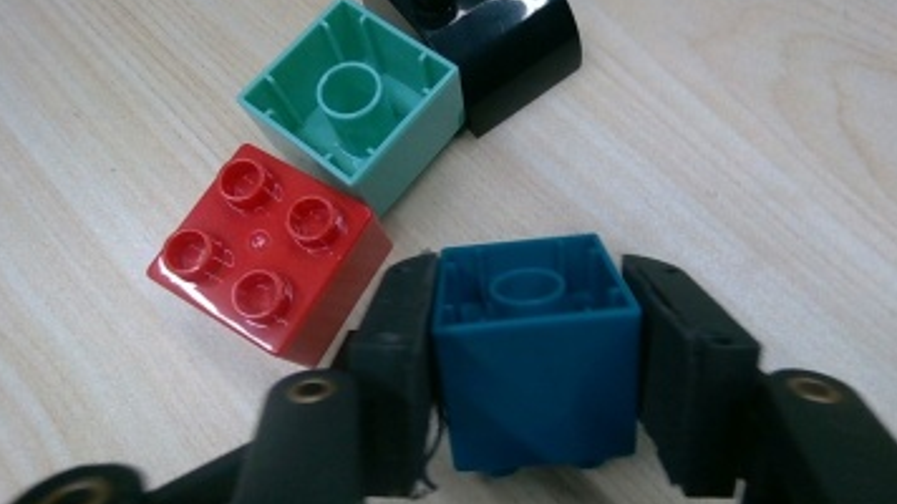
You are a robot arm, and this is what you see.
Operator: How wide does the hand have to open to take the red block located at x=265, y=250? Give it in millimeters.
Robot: 35 mm or so.
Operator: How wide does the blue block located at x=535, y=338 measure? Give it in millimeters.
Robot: About 29 mm.
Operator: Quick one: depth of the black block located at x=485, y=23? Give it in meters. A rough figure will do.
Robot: It's roughly 0.12 m from the lens.
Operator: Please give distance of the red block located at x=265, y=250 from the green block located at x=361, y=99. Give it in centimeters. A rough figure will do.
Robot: About 4 cm apart.
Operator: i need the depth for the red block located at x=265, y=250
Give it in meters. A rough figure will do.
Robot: Looks like 0.10 m.
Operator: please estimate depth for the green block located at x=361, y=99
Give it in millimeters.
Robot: About 114 mm from the camera.
